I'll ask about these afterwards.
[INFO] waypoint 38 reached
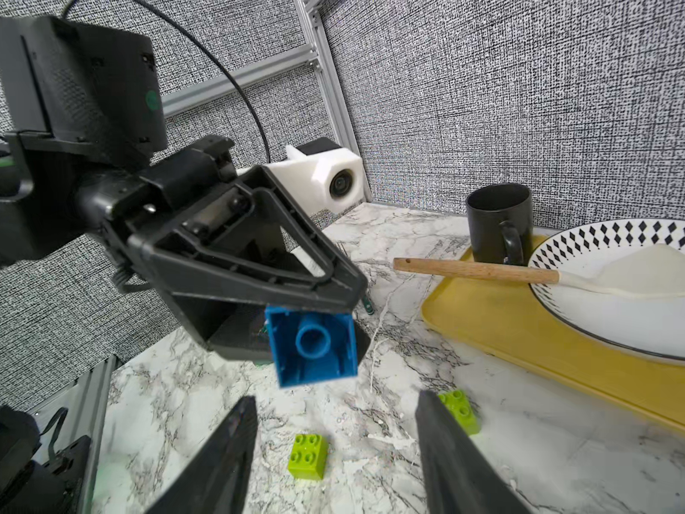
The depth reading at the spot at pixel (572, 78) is 40.4 cm.
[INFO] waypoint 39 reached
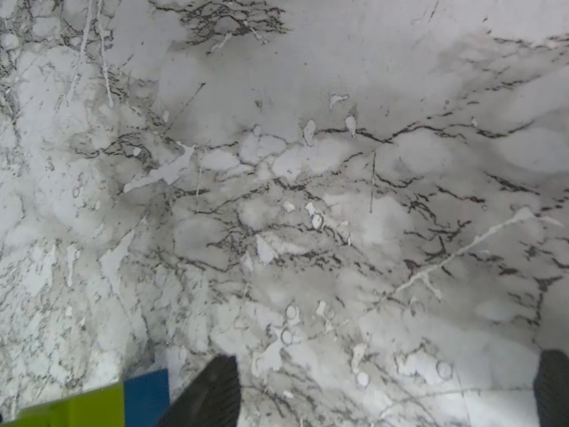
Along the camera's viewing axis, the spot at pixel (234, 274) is 19.6 cm out.
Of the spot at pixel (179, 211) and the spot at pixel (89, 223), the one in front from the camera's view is the spot at pixel (179, 211).
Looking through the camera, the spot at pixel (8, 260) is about 30.3 cm away.
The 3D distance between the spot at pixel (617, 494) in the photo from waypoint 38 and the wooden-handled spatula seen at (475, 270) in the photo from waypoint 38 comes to 18.9 cm.
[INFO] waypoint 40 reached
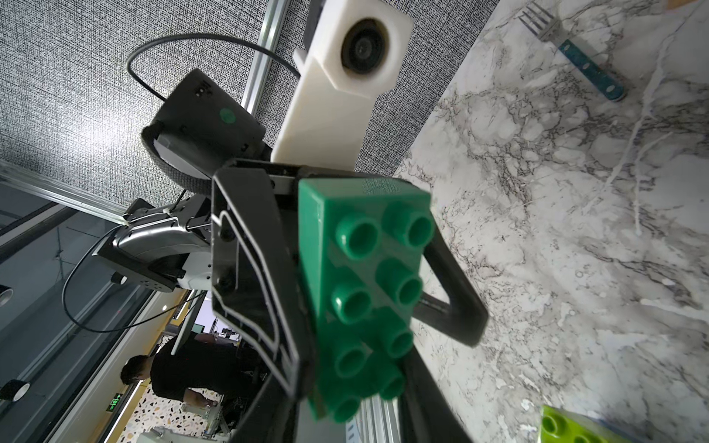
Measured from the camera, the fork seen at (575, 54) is 28.2 cm away.
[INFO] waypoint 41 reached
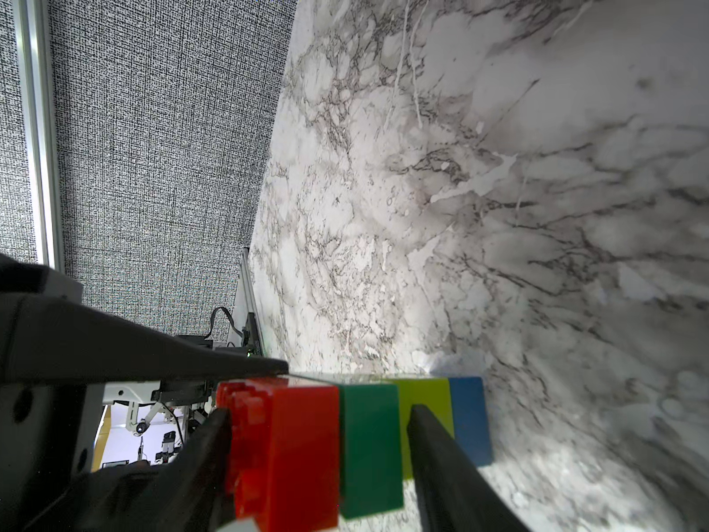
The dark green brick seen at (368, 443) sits 8.7 cm from the camera.
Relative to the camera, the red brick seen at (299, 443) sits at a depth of 7.8 cm.
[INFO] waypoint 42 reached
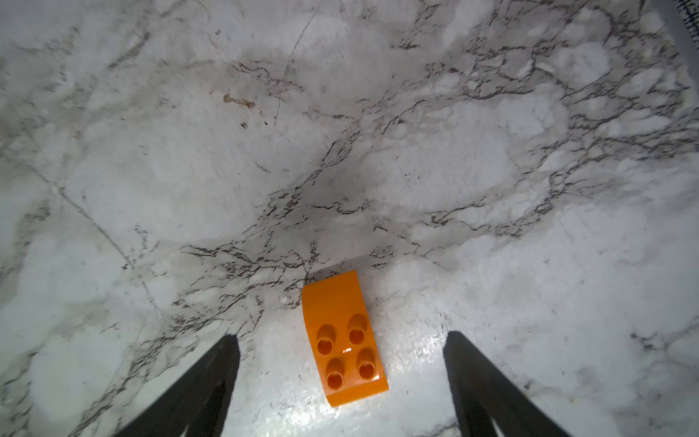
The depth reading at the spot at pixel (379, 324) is 14.1 cm.
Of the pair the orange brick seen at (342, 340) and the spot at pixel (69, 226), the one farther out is the spot at pixel (69, 226).
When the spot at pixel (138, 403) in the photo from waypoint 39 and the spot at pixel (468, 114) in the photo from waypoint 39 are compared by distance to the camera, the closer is the spot at pixel (468, 114) in the photo from waypoint 39.
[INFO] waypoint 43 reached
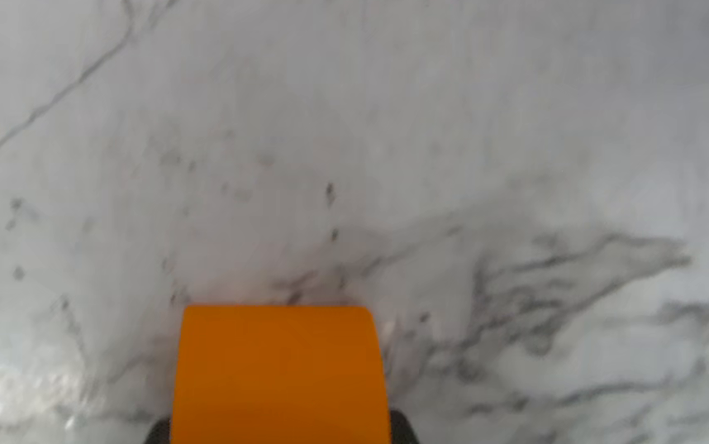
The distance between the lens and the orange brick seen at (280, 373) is 8.3 cm.
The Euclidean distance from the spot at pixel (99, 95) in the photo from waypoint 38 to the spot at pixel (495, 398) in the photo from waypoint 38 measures 37.7 cm.
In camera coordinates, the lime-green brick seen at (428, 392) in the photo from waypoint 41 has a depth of 12.0 cm.
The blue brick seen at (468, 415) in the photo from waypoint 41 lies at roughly 12.9 cm from the camera.
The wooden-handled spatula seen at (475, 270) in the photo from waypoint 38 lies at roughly 33.0 cm from the camera.
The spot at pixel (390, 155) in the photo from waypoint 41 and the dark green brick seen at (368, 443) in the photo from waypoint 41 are 17.6 cm apart.
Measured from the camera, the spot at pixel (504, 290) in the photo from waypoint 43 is 10.8 cm away.
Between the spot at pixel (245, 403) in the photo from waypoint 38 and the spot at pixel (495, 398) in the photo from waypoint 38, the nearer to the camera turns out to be the spot at pixel (245, 403) in the photo from waypoint 38.
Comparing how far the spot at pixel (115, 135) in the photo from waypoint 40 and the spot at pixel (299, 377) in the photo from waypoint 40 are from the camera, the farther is the spot at pixel (115, 135) in the photo from waypoint 40.
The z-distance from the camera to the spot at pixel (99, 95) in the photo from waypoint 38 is 12.7 cm.
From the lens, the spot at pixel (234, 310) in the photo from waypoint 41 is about 75.1 cm away.
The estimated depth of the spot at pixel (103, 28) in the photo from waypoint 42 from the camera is 14.3 cm.
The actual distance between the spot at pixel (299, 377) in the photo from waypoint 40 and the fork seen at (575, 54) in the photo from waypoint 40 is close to 40.8 cm.
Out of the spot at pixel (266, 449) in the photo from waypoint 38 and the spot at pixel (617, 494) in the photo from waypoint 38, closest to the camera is the spot at pixel (617, 494) in the photo from waypoint 38.
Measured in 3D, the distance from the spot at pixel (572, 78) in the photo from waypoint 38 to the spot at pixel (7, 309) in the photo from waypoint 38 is 102.3 cm.
